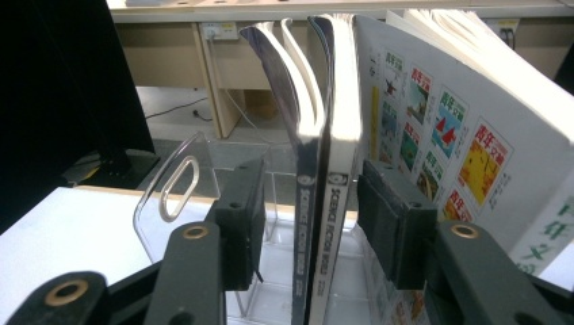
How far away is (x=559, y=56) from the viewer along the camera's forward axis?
121.2cm

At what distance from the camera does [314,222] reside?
10.4 cm

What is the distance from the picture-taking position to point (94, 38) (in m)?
1.17

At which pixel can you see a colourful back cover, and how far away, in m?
(448, 136), 0.148 m

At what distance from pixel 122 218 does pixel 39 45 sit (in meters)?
1.19

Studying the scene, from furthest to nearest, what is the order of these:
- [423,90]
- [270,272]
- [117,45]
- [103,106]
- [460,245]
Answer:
1. [103,106]
2. [117,45]
3. [270,272]
4. [423,90]
5. [460,245]

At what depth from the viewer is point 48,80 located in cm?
126.4

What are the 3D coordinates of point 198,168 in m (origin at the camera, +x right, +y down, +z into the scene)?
(-0.102, 0.006, 0.340)

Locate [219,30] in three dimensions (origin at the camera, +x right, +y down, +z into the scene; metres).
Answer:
(-0.324, -0.643, 1.423)

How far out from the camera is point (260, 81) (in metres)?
1.58

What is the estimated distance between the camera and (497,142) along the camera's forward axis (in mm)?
111

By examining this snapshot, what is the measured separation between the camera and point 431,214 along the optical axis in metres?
0.07

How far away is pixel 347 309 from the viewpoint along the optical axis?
306 millimetres

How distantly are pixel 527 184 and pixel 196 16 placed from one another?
156.1 cm

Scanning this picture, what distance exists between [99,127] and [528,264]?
1.65 meters

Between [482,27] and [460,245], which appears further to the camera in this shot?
[482,27]

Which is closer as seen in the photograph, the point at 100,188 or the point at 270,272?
the point at 270,272

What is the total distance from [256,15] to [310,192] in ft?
4.71
